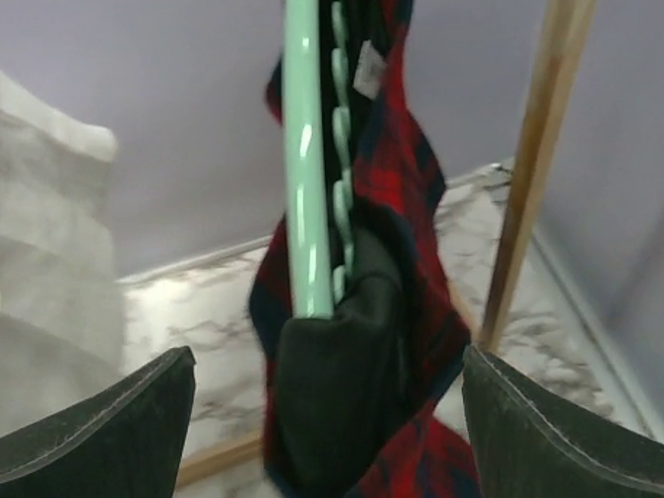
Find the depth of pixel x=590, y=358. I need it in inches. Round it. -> I'd say 25 inches.
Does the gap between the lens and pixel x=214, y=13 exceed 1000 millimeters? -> no
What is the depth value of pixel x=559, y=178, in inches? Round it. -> Depth: 28 inches.
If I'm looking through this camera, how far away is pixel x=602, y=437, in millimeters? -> I'd say 83 millimeters.
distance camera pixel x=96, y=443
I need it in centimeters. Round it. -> Approximately 9 centimeters.
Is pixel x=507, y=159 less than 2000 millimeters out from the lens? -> yes
